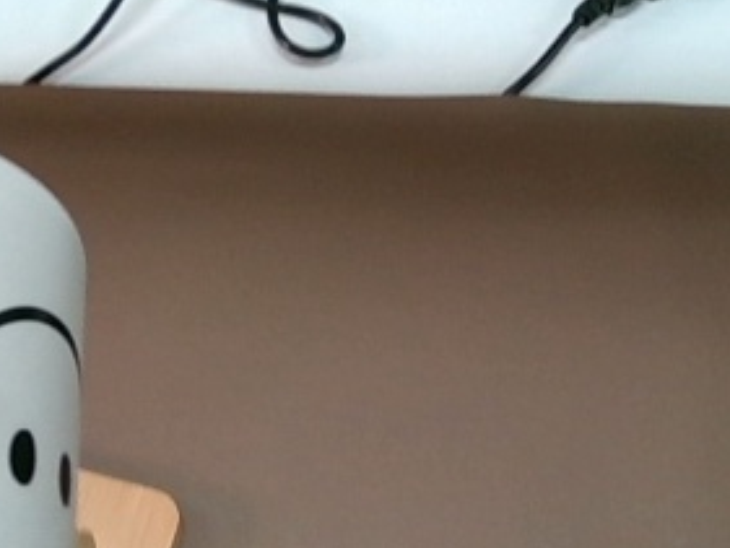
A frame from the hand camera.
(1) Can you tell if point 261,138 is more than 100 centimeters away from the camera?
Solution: no
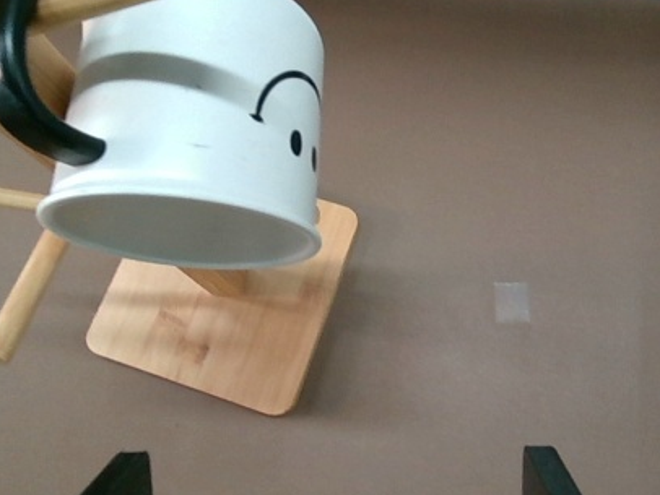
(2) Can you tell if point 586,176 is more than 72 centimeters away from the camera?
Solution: no
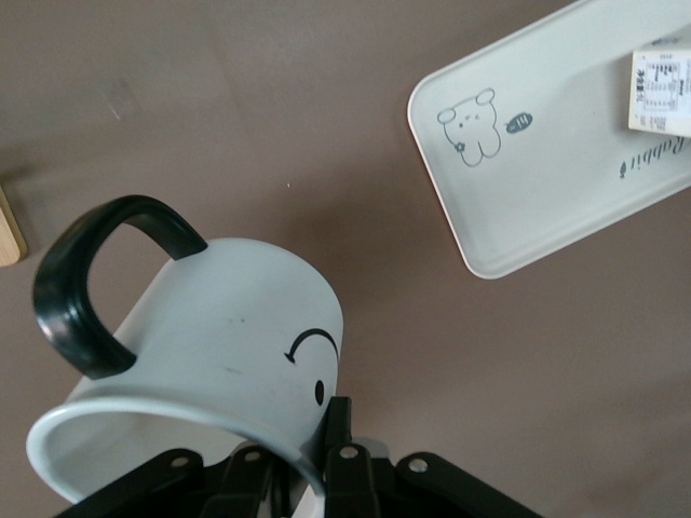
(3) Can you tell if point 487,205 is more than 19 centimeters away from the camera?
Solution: yes
